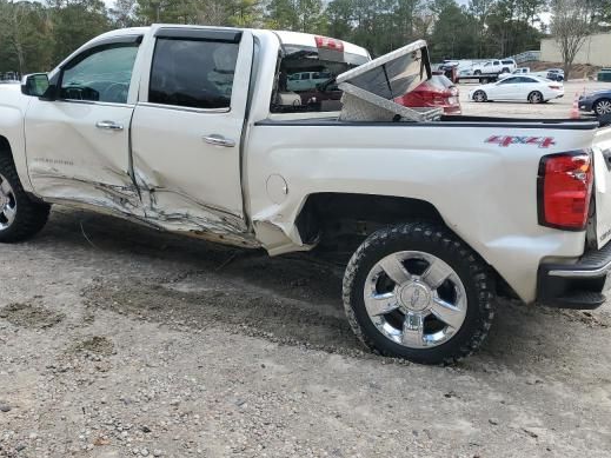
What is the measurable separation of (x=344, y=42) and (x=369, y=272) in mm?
2204

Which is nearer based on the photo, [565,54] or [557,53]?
[565,54]

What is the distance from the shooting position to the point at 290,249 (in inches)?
156

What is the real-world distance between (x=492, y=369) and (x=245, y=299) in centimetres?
177

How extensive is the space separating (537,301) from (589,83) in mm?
56922

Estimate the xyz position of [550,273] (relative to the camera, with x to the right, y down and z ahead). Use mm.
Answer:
(1204, 220, 3039)

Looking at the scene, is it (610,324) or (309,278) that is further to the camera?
(309,278)

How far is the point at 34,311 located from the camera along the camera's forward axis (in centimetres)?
411

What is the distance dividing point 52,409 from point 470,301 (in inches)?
85.3

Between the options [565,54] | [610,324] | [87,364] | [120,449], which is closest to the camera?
[120,449]

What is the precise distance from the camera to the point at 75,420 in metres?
2.90

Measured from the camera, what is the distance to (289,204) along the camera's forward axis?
3.71m

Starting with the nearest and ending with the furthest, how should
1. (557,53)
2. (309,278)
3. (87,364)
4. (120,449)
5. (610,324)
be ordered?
(120,449), (87,364), (610,324), (309,278), (557,53)

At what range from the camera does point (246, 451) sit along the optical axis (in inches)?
106

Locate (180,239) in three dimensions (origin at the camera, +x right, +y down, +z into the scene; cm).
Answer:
(-119, 10, 583)

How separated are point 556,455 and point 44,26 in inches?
3211

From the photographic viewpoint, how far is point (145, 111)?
4325 mm

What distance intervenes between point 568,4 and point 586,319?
69.3m

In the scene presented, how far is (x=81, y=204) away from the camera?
4916mm

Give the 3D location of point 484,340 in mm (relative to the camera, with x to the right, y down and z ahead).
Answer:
(1022, 639, 3530)

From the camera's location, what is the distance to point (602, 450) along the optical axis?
9.03 feet

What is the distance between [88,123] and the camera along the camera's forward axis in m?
4.59
